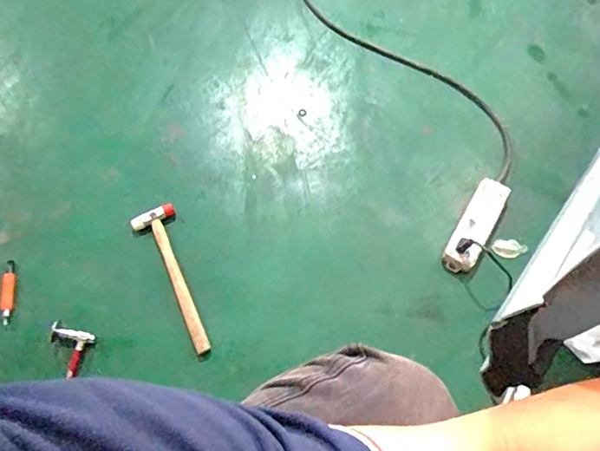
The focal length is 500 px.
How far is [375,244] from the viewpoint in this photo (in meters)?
0.89

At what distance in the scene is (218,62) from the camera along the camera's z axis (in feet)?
3.41

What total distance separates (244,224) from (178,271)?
0.476 ft

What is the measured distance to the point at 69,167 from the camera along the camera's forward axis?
3.207ft

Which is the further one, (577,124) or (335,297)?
(577,124)

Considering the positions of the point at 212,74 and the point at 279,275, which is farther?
the point at 212,74

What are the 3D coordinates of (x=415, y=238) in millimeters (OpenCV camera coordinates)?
(204, 24, 887)

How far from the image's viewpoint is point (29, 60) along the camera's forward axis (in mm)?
1004

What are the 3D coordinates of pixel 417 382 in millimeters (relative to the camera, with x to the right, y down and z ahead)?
(84, 113, 362)

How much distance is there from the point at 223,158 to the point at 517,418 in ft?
2.44

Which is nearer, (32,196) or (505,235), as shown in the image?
(505,235)

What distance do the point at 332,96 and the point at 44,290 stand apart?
0.65 m

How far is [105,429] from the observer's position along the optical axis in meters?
0.19

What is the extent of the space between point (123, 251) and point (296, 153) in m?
0.36

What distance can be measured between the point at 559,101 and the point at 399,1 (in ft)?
1.27

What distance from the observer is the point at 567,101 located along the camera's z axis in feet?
3.23

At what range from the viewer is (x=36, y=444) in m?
0.17

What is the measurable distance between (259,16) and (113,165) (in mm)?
436

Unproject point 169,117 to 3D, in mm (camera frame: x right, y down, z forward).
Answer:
(-249, -206, 962)

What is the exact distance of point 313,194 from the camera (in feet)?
3.02

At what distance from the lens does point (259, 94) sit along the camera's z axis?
0.98 metres
